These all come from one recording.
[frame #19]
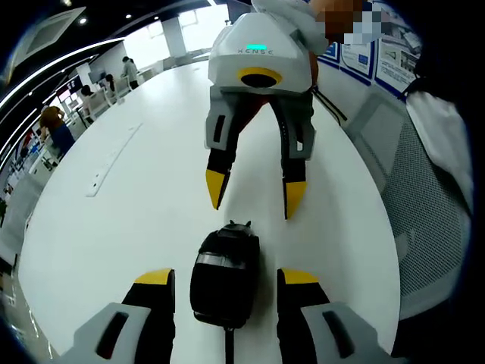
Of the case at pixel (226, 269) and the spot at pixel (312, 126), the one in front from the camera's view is the case at pixel (226, 269).
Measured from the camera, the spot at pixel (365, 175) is 8.8 inches away.
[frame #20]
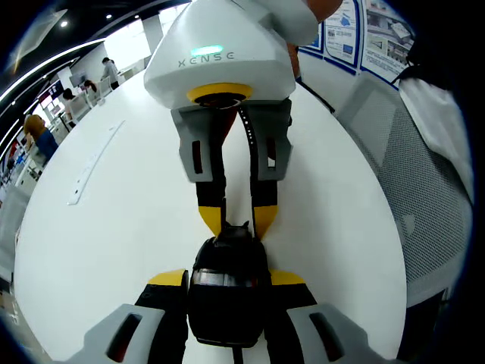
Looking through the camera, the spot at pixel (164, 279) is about 3.2 inches away.
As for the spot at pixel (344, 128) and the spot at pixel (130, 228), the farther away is the spot at pixel (344, 128).
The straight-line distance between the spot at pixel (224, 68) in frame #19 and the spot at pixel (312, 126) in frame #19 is 3.9 inches.
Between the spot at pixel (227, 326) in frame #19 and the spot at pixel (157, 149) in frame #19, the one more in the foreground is the spot at pixel (227, 326) in frame #19.
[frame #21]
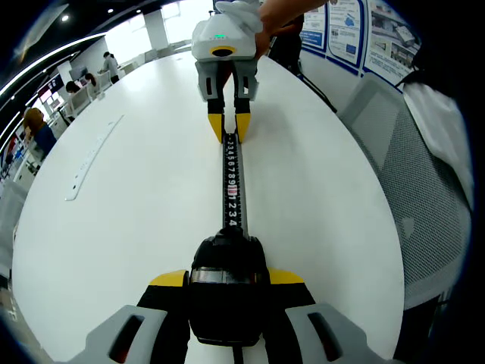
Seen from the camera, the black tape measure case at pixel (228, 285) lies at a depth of 3.0 inches.
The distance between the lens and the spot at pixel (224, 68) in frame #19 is 3.1 inches.
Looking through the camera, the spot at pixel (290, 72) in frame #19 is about 2.9 inches away.
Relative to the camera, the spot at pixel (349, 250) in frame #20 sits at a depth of 5.7 inches.
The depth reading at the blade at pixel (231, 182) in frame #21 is 7.7 inches.
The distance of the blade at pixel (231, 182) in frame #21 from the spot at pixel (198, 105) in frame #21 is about 9.8 inches.
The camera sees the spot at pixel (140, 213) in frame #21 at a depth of 7.5 inches.
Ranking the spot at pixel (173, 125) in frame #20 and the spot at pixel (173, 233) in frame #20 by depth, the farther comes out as the spot at pixel (173, 125) in frame #20.
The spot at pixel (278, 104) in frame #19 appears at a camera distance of 5.1 inches.
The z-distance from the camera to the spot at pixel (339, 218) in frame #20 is 6.7 inches.
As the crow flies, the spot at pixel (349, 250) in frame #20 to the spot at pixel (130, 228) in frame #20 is 11.1 inches.
